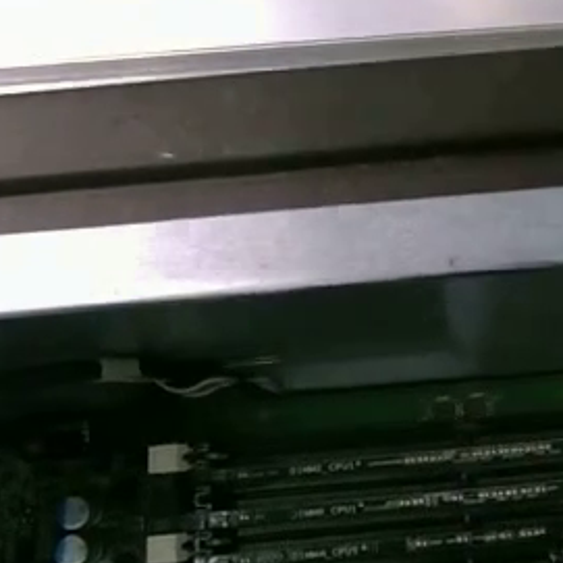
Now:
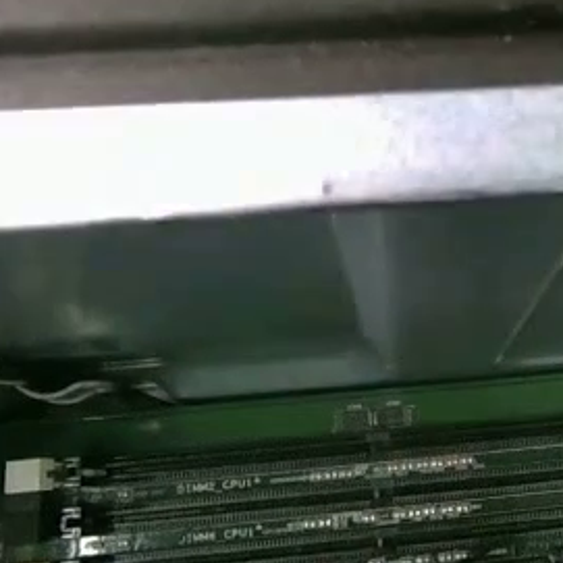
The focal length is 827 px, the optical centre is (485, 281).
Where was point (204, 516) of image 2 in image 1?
[314, 494]
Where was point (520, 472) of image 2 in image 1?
out of view
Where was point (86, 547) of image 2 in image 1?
[214, 520]
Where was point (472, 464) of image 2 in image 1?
[549, 450]
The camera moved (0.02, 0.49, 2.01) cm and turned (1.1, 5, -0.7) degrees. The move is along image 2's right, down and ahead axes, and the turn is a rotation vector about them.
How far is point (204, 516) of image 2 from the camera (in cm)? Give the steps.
Match in image 1: (314, 494)
Lens distortion: small
Corrected for the turn = (314, 494) rotated by (-1.1, -5, 0.7) degrees = (233, 513)
Shift in x = 233 − 204 = 29 px
Pixels from centre = 233 − 485 = -252 px
Depth = (focal length × move right − pixels from centre × move ahead) ÷ shift = (827 × 0.02 − (-252) × 2.01) ÷ 29 = (16.54 − (-506.52)) ÷ 29 = 523.06 ÷ 29 = 18.0 cm
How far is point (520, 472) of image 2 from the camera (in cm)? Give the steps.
Match in image 1: out of view, so can't triangulate
Estimated depth ≈ 18.9 cm
